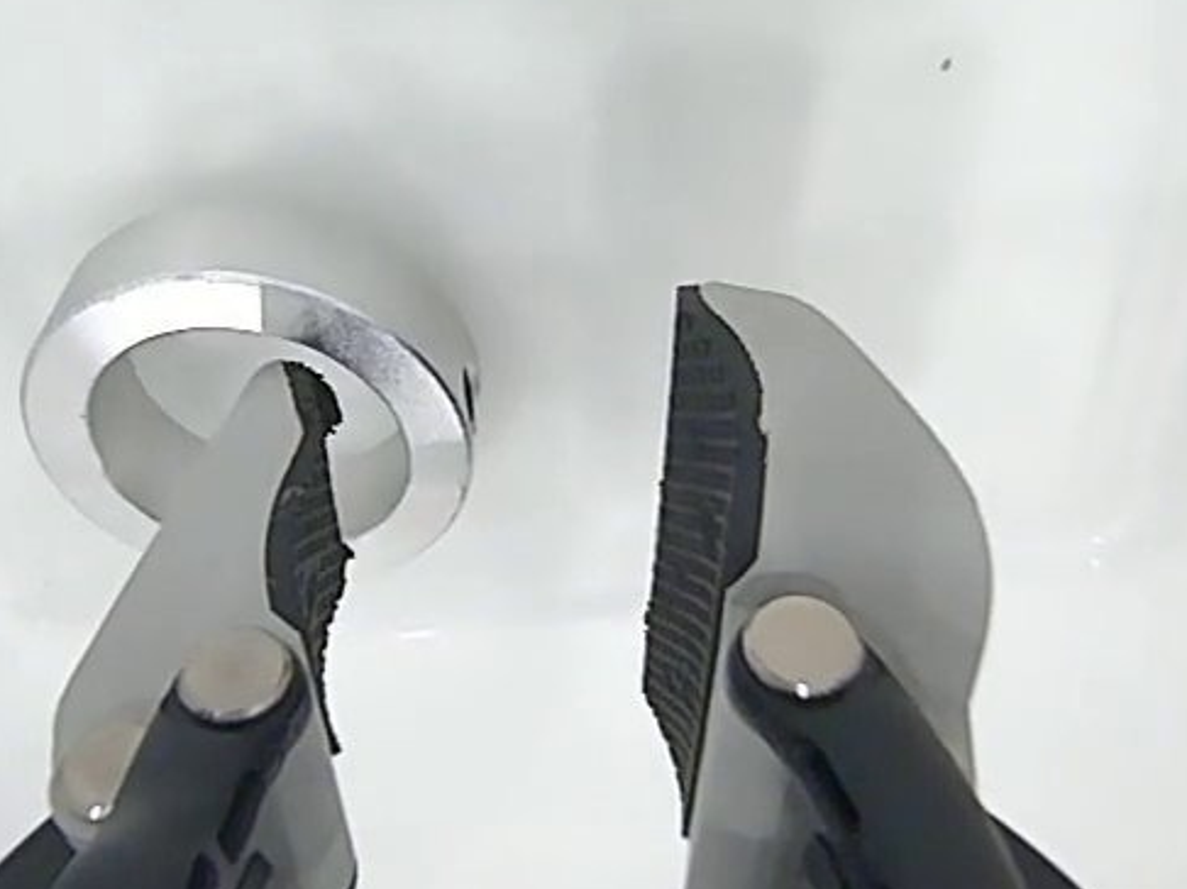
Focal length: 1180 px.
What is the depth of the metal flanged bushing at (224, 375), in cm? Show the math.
True size: about 4.9 cm
Endpoints: (33, 354), (473, 403)
Size in the image = sqrt((473 - 33)^2 + (403 - 354)^2) = 443 px
Distance = focal length * true size / size in the image = 1180 * 4.9 / 443 = 13.1 cm
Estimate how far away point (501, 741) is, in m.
0.186
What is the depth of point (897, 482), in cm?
10.1
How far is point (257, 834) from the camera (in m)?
0.078
